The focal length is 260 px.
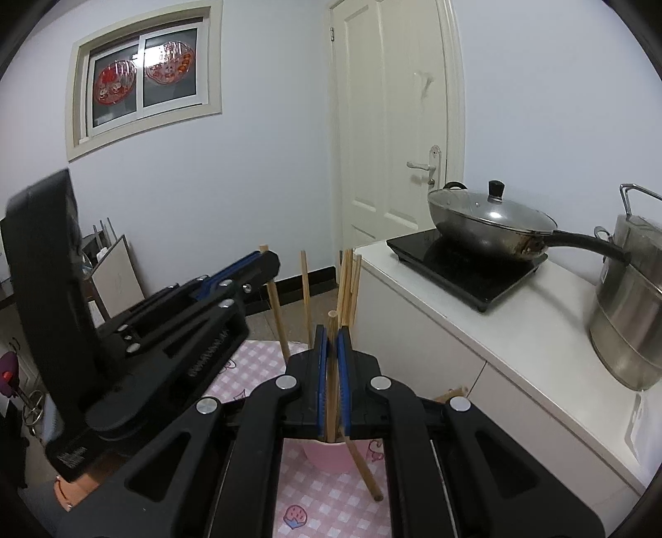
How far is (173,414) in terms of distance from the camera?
0.208ft

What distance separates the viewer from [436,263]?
1.541 feet

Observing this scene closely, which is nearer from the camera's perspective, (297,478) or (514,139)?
(297,478)

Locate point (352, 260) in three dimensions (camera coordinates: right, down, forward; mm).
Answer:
(21, -9, 244)

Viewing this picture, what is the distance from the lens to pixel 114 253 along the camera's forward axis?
3.122 feet

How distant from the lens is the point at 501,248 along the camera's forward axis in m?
0.39

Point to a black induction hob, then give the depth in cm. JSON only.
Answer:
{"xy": [468, 265], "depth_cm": 45.4}

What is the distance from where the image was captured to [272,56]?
110.8cm

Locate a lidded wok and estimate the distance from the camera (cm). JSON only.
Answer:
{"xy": [488, 224], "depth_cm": 37.7}

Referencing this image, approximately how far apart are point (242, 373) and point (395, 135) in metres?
1.08

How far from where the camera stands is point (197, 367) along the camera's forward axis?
7.7 cm

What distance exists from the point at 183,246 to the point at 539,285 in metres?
1.68

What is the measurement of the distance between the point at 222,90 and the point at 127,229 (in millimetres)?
987

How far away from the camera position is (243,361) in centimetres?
40.4

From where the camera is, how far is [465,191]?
56.3 centimetres

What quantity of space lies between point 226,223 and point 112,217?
0.76 meters

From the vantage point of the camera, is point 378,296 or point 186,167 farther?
point 186,167

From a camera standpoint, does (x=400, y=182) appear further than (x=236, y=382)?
Yes

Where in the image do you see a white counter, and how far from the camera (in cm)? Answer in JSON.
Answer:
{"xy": [476, 331], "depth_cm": 34.8}

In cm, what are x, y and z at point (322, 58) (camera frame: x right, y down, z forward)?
(-4.7, -134.9, 122.5)

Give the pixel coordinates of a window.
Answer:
[145,87]
